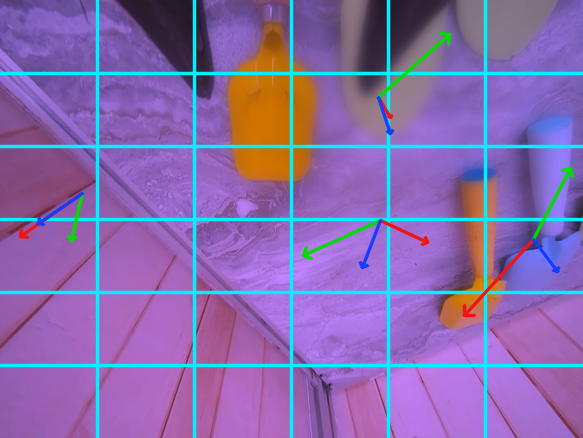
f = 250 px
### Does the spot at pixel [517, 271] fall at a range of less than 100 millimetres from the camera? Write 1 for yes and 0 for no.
0

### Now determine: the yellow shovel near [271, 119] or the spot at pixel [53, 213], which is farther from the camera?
spot at pixel [53, 213]

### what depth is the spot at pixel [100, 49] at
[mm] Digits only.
177

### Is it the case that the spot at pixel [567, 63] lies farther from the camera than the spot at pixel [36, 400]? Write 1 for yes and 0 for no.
1

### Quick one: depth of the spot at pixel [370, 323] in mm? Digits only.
332

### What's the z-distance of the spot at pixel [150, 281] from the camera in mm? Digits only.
266

